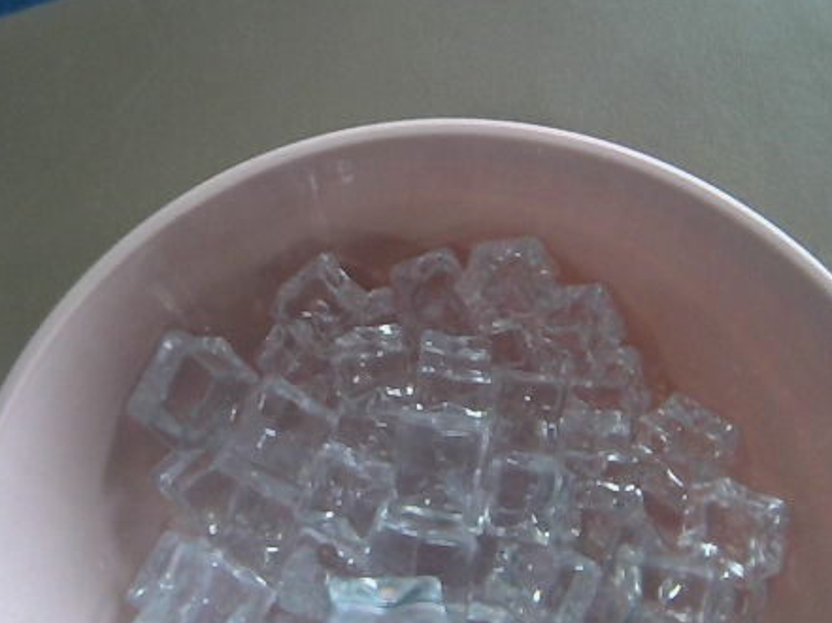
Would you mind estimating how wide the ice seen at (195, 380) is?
26 mm
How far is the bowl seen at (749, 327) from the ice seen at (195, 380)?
133 mm
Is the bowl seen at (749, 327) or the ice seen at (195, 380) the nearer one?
the bowl
